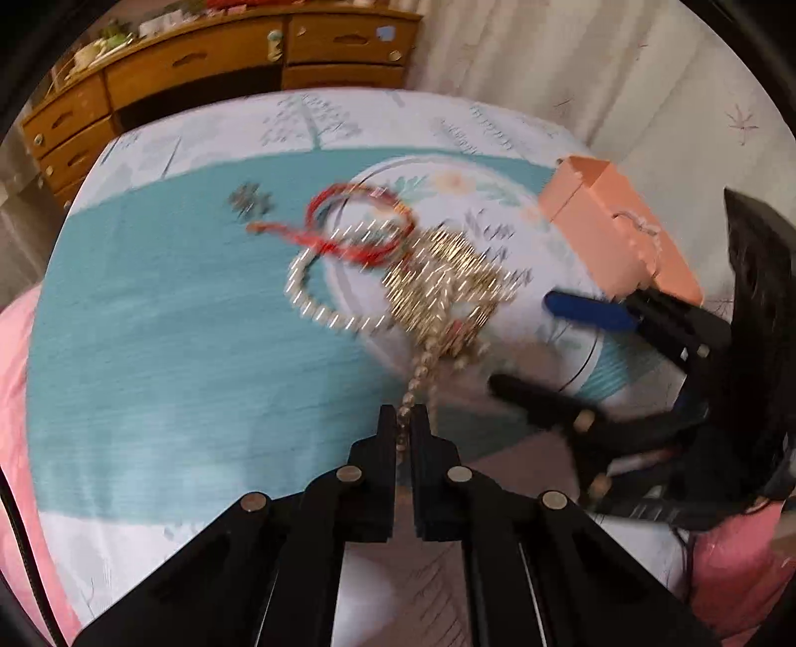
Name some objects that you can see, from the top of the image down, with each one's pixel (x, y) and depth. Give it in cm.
1. pink box: [624, 247]; 17.0 cm
2. red cord bracelet: [374, 254]; 15.5 cm

